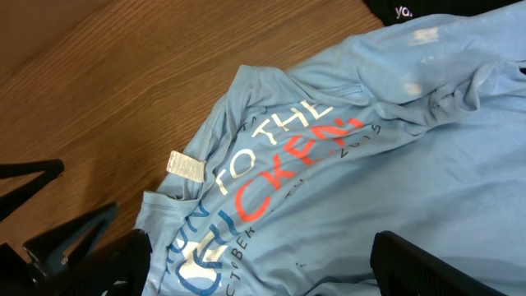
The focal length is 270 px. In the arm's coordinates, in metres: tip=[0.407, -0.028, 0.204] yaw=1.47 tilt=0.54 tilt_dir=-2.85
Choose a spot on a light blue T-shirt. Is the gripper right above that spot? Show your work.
Light blue T-shirt: pixel (362, 144)
Going straight down, the gripper lands at: (303, 189)
Error right in the picture ≈ 0.064 m
Error up in the picture ≈ 0.051 m
Picture right, in the arm's axes = (cos(yaw), sin(yaw)) = (cos(1.47), sin(1.47)) = (0.101, 0.995)
Picture up, in the arm's axes = (-sin(yaw), cos(yaw)) = (-0.995, 0.101)
Move = error right × picture right + error up × picture up = 0.064 × (0.101, 0.995) + 0.051 × (-0.995, 0.101) = (-0.044, 0.069) m
Goal = tip + move = (0.407, -0.028) + (-0.044, 0.069) = (0.363, 0.041) m
Distance to move = √((-0.044)² + 0.069²) = 0.082 m
Lined up (within 0.02 m)? 0.082 ≥ 0.02, so no
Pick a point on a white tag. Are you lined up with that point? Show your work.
White tag: pixel (185, 167)
Going straight down, the gripper lands at: (303, 189)
Error right in the picture ≈ -0.137 m
Error up in the picture ≈ 0.024 m
Picture right, in the arm's axes = (cos(yaw), sin(yaw)) = (cos(1.47), sin(1.47)) = (0.101, 0.995)
Picture up, in the arm's axes = (-sin(yaw), cos(yaw)) = (-0.995, 0.101)
Move = error right × picture right + error up × picture up = -0.137 × (0.101, 0.995) + 0.024 × (-0.995, 0.101) = (-0.038, -0.134) m
Goal = tip + move = (0.407, -0.028) + (-0.038, -0.134) = (0.369, -0.162) m
Distance to move = √((-0.038)² + (-0.134)²) = 0.139 m
Lined up (within 0.02 m)? 0.139 ≥ 0.02, so no
